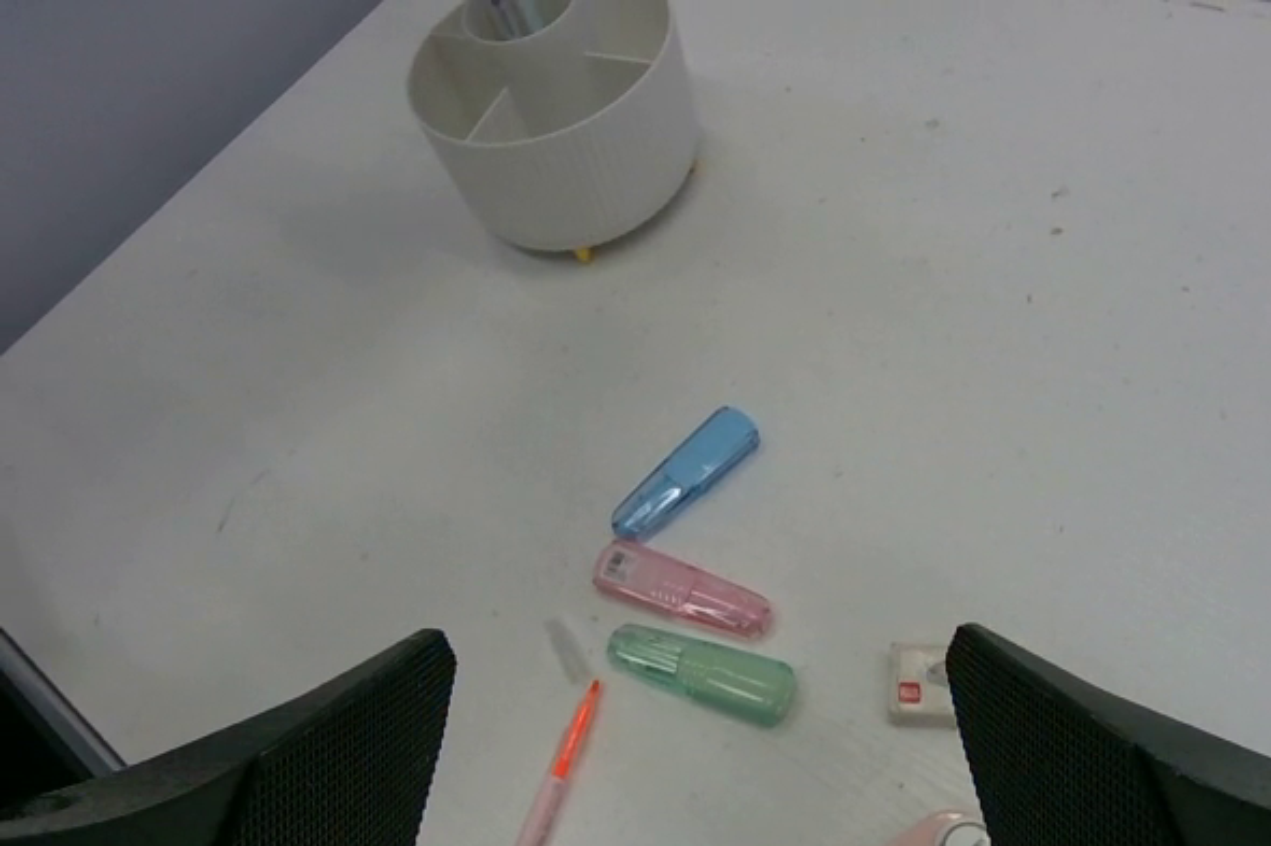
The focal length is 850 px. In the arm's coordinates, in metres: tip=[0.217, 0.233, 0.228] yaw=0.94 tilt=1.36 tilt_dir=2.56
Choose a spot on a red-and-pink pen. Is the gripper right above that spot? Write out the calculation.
Red-and-pink pen: at (548, 801)
Spot straight below the gripper: (820, 821)
Offset right in the picture ≈ -0.115 m
Offset up in the picture ≈ 0.010 m
Picture right, in the arm's axes = (cos(yaw), sin(yaw)) = (cos(0.94), sin(0.94)) = (0.590, 0.808)
Picture up, in the arm's axes = (-sin(yaw), cos(yaw)) = (-0.808, 0.590)
Move = offset right × picture right + offset up × picture up = -0.115 × (0.590, 0.808) + 0.010 × (-0.808, 0.590) = (-0.076, -0.087) m
Target = tip + move = (0.217, 0.233) + (-0.076, -0.087) = (0.141, 0.146) m
Length of the move = √((-0.076)² + (-0.087)²) = 0.116 m
Lined up (within 0.02 m)? 0.116 ≥ 0.02, so no
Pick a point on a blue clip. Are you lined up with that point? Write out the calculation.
Blue clip: at (724, 440)
Spot straight below the gripper: (820, 821)
Offset right in the picture ≈ -0.034 m
Offset up in the picture ≈ 0.176 m
Picture right, in the arm's axes = (cos(yaw), sin(yaw)) = (cos(0.94), sin(0.94)) = (0.590, 0.808)
Picture up, in the arm's axes = (-sin(yaw), cos(yaw)) = (-0.808, 0.590)
Move = offset right × picture right + offset up × picture up = -0.034 × (0.590, 0.808) + 0.176 × (-0.808, 0.590) = (-0.162, 0.076) m
Target = tip + move = (0.217, 0.233) + (-0.162, 0.076) = (0.055, 0.309) m
Length of the move = √((-0.162)² + 0.076²) = 0.179 m
Lined up (within 0.02 m)? 0.179 ≥ 0.02, so no
